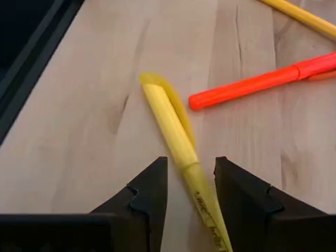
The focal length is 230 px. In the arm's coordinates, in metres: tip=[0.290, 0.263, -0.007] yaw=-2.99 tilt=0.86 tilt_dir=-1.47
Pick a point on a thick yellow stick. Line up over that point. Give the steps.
Thick yellow stick: pixel (168, 122)
Where the gripper would land: (194, 167)
Offset right in the picture ≈ -0.013 m
Offset up in the picture ≈ 0.023 m
Picture right, in the arm's axes = (cos(yaw), sin(yaw)) = (cos(-2.99), sin(-2.99)) = (-0.989, -0.151)
Picture up, in the arm's axes = (-sin(yaw), cos(yaw)) = (0.151, -0.989)
Move = offset right × picture right + offset up × picture up = -0.013 × (-0.989, -0.151) + 0.023 × (0.151, -0.989) = (0.016, -0.021) m
Target = tip + move = (0.290, 0.263) + (0.016, -0.021) = (0.306, 0.242) m
Length of the move = √(0.016² + (-0.021)²) = 0.026 m
Lined up already (within 0.02 m)? 0.026 ≥ 0.02, so no
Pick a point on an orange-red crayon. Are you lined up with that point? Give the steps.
Orange-red crayon: pixel (272, 74)
Where the gripper would land: (194, 167)
Offset right in the picture ≈ 0.053 m
Offset up in the picture ≈ 0.063 m
Picture right, in the arm's axes = (cos(yaw), sin(yaw)) = (cos(-2.99), sin(-2.99)) = (-0.989, -0.151)
Picture up, in the arm's axes = (-sin(yaw), cos(yaw)) = (0.151, -0.989)
Move = offset right × picture right + offset up × picture up = 0.053 × (-0.989, -0.151) + 0.063 × (0.151, -0.989) = (-0.043, -0.070) m
Target = tip + move = (0.290, 0.263) + (-0.043, -0.070) = (0.247, 0.193) m
Length of the move = √((-0.043)² + (-0.070)²) = 0.082 m
Lined up (within 0.02 m)? 0.082 ≥ 0.02, so no
